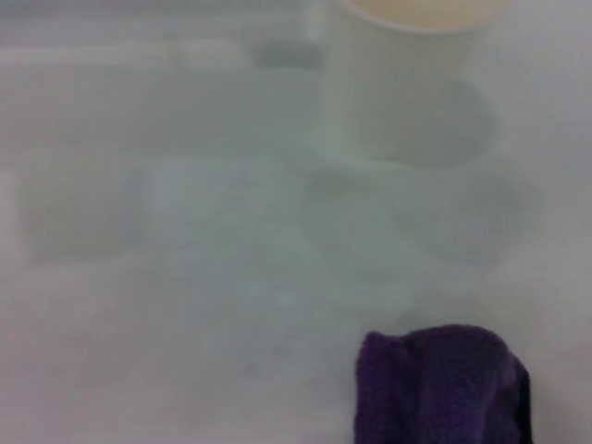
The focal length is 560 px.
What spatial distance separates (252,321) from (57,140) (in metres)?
0.16

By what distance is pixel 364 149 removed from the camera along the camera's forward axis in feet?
1.12

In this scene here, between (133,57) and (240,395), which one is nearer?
(240,395)

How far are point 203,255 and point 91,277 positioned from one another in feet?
0.19

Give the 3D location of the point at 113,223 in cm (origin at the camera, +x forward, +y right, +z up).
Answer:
(31.2, -10.5, 0.0)

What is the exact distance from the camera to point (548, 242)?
32.8 cm

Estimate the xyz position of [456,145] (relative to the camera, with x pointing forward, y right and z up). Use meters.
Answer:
(0.359, 0.098, 0.050)

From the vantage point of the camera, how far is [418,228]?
32.7cm

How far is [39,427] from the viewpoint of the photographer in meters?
0.26

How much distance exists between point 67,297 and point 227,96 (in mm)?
159

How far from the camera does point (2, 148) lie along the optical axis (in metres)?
0.33

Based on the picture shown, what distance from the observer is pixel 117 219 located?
314 mm

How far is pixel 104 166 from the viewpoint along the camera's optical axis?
0.33 meters

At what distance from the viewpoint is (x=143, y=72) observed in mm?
368

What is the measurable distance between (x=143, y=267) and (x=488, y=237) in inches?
7.70

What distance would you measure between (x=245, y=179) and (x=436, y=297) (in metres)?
0.13

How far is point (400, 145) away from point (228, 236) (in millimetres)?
118

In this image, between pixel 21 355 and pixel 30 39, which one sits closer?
pixel 21 355

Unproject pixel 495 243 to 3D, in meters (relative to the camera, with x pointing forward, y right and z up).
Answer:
(0.325, 0.111, -0.012)

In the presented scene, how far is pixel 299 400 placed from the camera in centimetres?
27.2
